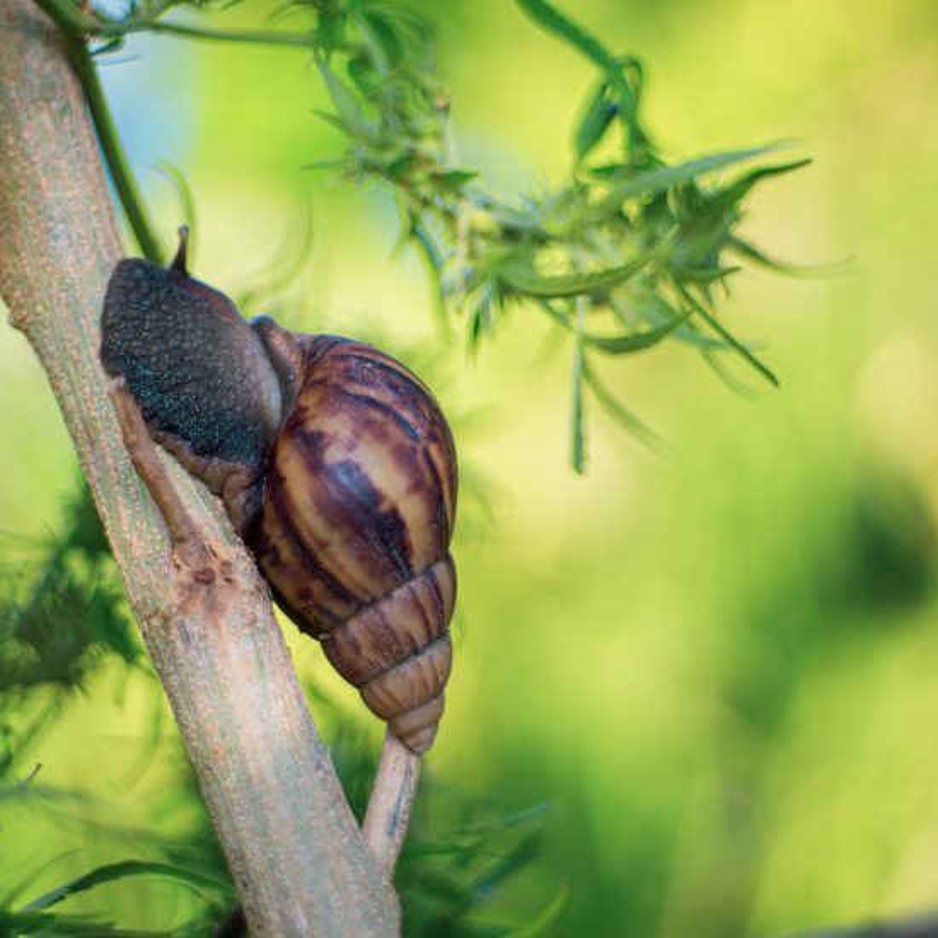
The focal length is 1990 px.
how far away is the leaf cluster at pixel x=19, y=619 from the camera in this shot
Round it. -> 44 cm
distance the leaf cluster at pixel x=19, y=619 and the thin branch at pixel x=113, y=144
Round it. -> 14 cm
